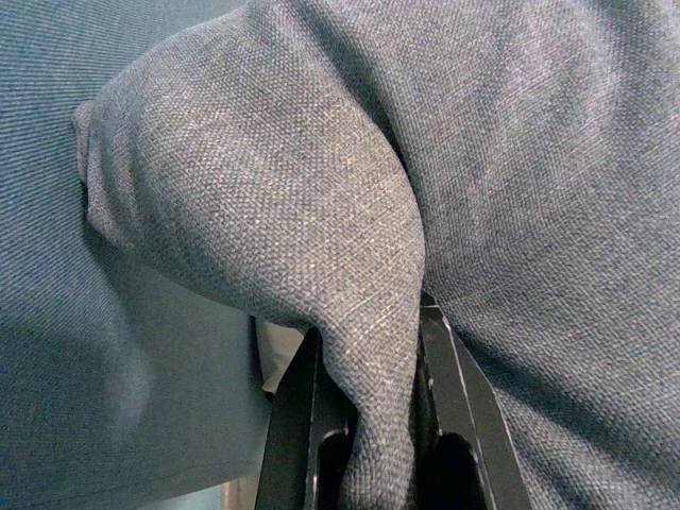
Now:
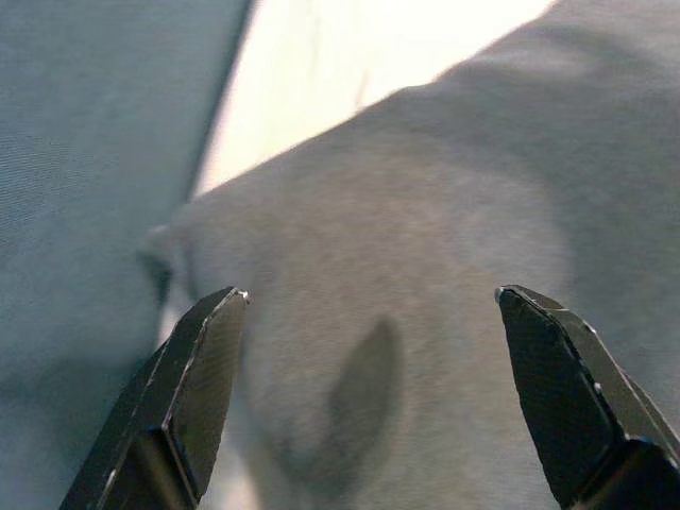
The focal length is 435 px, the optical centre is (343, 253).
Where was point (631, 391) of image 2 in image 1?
on the gripper
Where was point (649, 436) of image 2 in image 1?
on the gripper
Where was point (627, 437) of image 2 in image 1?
on the gripper
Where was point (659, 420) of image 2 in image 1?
on the gripper
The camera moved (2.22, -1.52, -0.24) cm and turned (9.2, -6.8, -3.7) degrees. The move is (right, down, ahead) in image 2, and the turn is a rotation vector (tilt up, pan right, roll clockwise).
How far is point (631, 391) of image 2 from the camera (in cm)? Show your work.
Same point in image 1: it moves with the camera, so can't triangulate
Depth by eye ~ 7.2 cm
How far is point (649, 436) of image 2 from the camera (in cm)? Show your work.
Same point in image 1: it moves with the camera, so can't triangulate
Depth by eye ~ 6.4 cm
